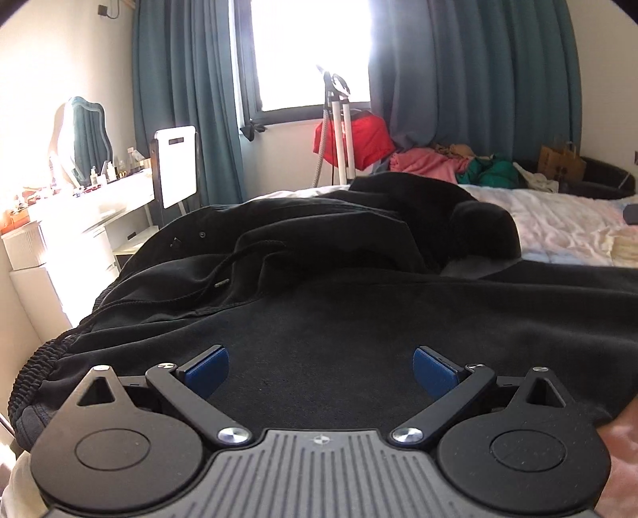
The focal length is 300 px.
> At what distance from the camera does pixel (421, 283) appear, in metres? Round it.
0.32 m
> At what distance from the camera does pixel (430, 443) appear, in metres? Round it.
0.06 m
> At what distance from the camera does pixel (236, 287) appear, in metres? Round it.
0.33 m
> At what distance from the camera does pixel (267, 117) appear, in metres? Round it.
1.73 m
